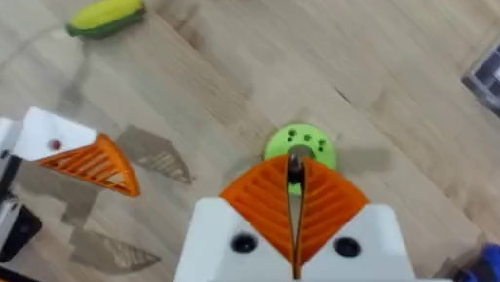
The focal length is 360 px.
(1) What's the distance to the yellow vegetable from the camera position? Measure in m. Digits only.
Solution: 0.420
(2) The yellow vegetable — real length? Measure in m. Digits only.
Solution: 0.099
